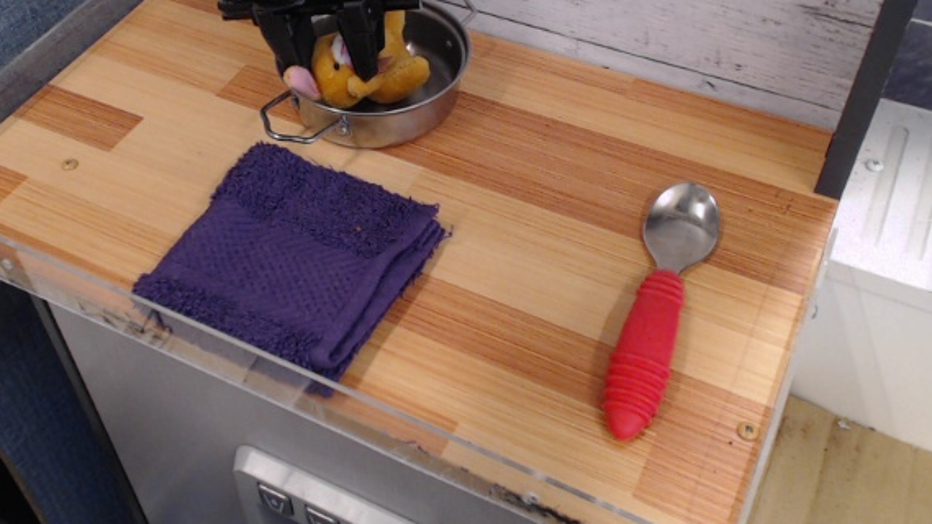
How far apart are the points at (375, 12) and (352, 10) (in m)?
0.015
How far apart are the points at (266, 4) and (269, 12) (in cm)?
0.4
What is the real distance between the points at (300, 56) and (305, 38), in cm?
1.2
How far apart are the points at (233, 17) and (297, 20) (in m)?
0.032
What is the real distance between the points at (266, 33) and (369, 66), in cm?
5.2
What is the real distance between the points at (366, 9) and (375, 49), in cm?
2.7
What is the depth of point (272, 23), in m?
0.477
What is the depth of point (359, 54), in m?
0.485
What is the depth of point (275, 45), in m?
0.488
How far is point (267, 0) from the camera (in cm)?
47.4
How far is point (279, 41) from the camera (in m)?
0.486
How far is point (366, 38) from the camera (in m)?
0.475
